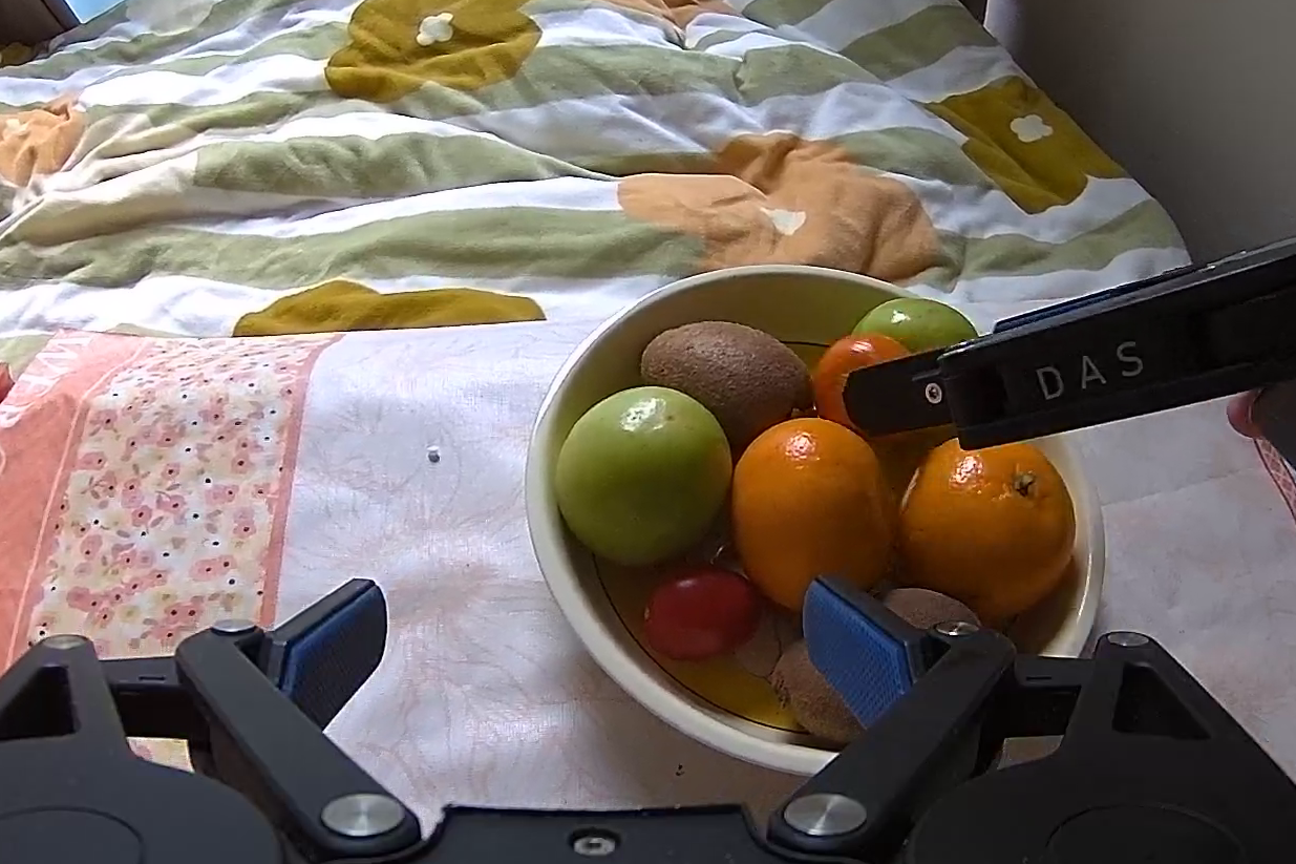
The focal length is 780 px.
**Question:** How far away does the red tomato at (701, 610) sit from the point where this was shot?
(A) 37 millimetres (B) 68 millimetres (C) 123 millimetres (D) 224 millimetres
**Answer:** (D)

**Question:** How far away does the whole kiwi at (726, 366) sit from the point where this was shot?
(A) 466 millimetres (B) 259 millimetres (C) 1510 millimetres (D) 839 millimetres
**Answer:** (B)

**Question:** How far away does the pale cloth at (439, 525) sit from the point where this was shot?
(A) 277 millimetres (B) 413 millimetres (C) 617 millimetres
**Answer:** (A)

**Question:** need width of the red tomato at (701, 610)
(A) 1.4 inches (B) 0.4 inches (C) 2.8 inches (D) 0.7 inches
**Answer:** (A)

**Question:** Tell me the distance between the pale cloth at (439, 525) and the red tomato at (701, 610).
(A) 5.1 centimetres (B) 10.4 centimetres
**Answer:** (B)

